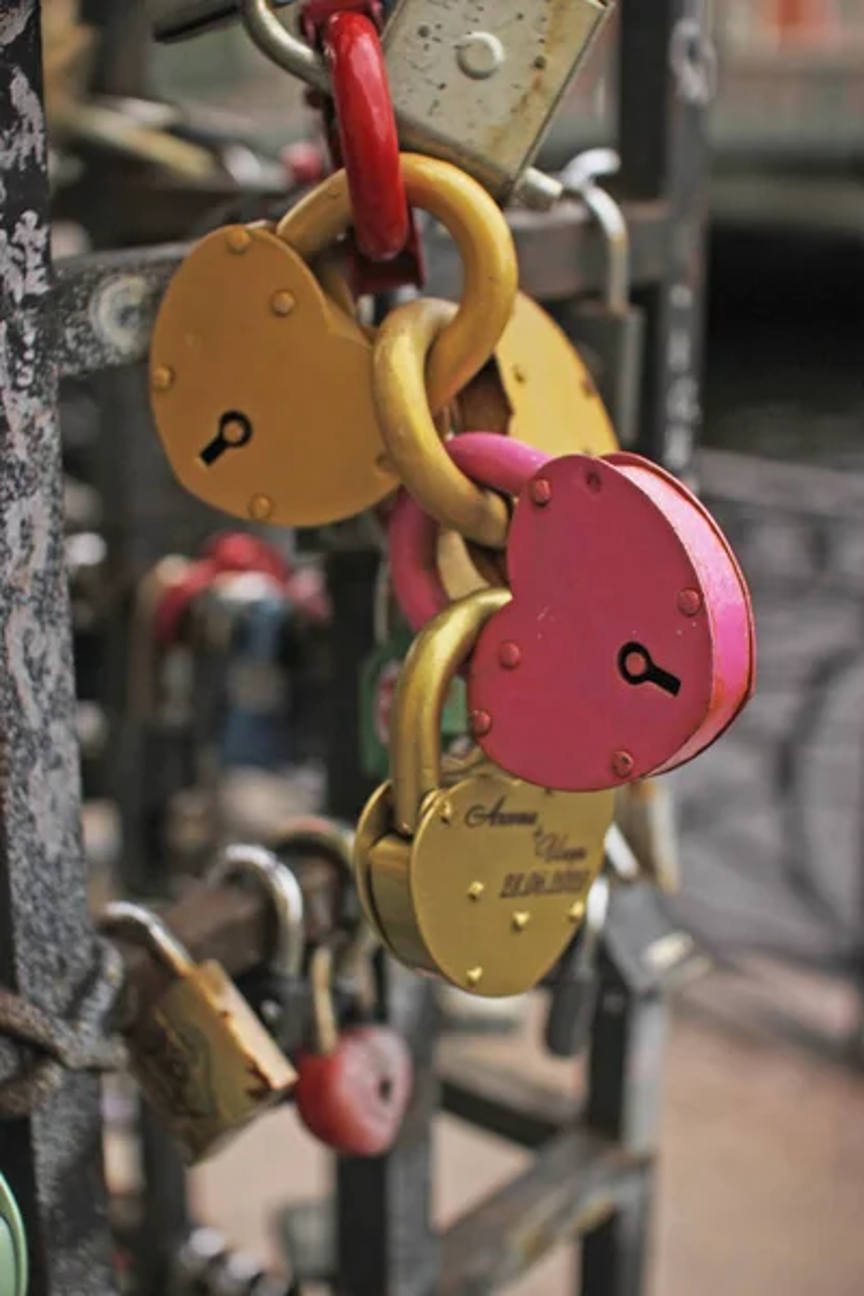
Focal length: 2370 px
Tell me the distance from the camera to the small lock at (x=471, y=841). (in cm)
Its depth is about 49.3 cm.

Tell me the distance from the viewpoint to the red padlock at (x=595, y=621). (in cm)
I'd estimate 46.0 cm.

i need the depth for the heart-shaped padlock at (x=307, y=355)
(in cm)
Approximately 50.2 cm.

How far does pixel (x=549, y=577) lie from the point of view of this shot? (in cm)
I'd say 46.7 cm.

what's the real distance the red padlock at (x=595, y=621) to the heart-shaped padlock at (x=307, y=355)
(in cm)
Approximately 9.1 cm.

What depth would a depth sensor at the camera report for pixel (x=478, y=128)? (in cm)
I'd estimate 49.2 cm.

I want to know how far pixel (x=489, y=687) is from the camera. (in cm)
About 48.0 cm from the camera.

